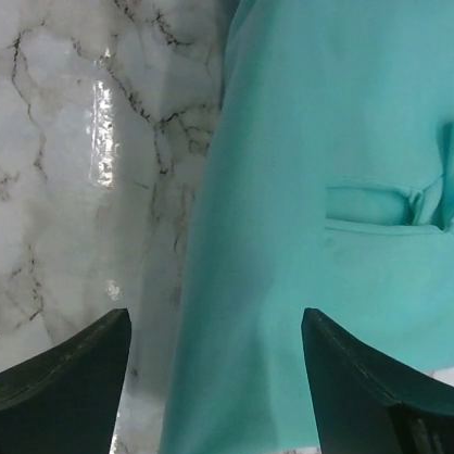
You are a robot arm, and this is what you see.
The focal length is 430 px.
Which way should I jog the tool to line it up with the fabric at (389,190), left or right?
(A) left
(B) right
B
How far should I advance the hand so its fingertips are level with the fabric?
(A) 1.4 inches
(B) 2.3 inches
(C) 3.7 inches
C
